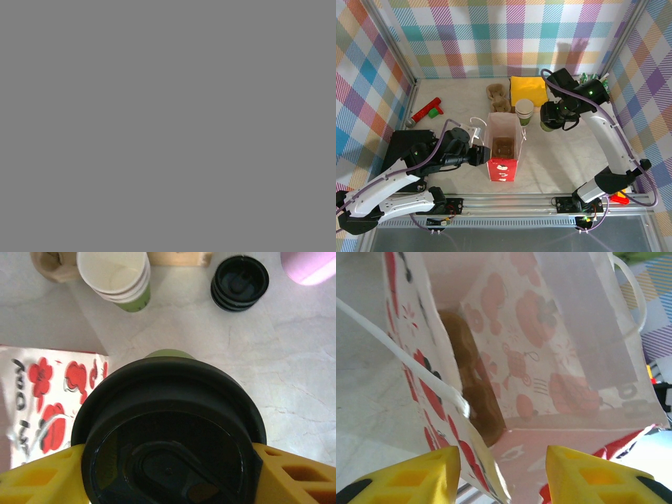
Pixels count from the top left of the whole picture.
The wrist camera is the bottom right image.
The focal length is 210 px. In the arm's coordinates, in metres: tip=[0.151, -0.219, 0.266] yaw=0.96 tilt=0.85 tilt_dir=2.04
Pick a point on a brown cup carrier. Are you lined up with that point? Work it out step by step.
Brown cup carrier: at (470, 394)
Where the gripper would land if lowered vertically: (423, 442)
Offset right in the picture ≈ 0.060 m
Offset up in the picture ≈ 0.073 m
Picture right, in the arm's axes = (cos(yaw), sin(yaw)) = (cos(0.96), sin(0.96)) = (0.574, 0.819)
Picture up, in the arm's axes = (-sin(yaw), cos(yaw)) = (-0.819, 0.574)
Move = offset right * picture right + offset up * picture up = 0.060 * (0.574, 0.819) + 0.073 * (-0.819, 0.574) = (-0.025, 0.091) m
Target = tip + move = (0.151, -0.219) + (-0.025, 0.091) = (0.126, -0.128) m
Distance to move = sqrt((-0.025)^2 + 0.091^2) = 0.094 m
Lined up (within 0.02 m)? 0.094 >= 0.02, so no
